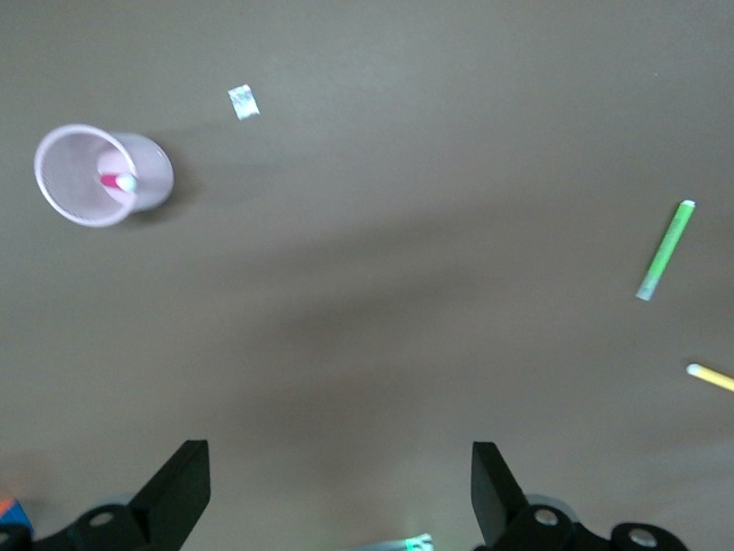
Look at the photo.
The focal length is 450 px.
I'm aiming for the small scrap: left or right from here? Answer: left
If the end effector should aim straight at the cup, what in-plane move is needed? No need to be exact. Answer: 28cm to the left and 13cm up should do it.
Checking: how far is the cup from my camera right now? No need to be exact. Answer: About 42cm from the camera.
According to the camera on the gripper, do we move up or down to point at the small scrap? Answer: The answer is up.
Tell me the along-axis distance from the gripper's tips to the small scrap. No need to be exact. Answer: Roughly 34cm.
